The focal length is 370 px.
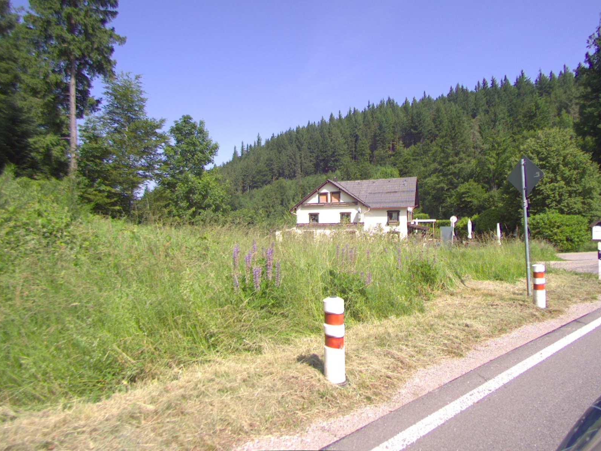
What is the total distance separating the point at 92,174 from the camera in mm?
24395

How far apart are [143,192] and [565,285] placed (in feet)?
79.2

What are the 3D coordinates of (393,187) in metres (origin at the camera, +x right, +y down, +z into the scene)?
(12.20, -4.76, 48.66)

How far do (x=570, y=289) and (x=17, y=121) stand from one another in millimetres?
38390

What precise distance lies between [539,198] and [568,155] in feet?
17.2

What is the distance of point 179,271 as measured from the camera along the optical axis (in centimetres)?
490

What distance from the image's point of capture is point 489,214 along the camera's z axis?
1779 inches

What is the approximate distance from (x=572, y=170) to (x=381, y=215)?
20.2 metres

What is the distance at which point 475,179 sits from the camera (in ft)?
235

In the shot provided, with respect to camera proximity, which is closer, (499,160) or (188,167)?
(188,167)

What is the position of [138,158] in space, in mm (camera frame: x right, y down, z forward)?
(-11162, -4463, 25656)

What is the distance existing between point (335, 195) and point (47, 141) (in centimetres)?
3351

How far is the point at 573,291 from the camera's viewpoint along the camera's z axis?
784 cm

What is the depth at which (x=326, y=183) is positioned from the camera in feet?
164

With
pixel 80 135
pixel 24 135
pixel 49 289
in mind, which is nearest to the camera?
pixel 49 289

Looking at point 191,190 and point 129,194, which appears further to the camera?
point 191,190

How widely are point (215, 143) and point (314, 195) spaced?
722 inches

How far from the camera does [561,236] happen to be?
110 ft

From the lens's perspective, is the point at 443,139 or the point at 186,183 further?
the point at 443,139

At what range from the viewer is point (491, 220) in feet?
146

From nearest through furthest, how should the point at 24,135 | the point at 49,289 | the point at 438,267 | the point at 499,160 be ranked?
1. the point at 49,289
2. the point at 438,267
3. the point at 24,135
4. the point at 499,160

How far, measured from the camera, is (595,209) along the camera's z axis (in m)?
38.8

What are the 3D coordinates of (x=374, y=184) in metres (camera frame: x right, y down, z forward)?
(10.03, -5.38, 50.40)
